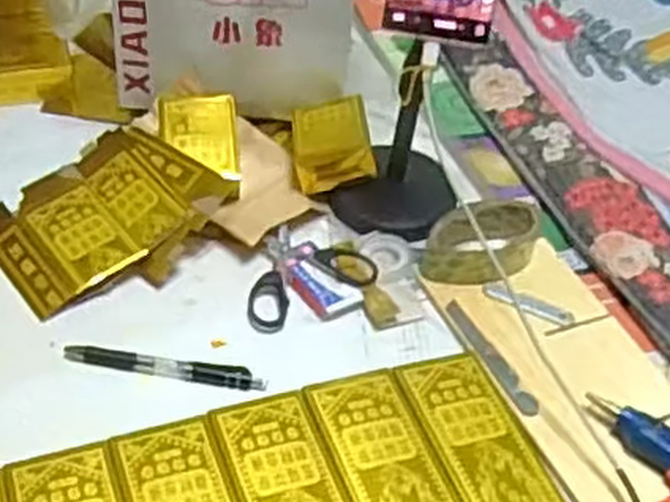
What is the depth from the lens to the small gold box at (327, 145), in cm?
81.7
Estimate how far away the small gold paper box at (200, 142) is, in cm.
79.2
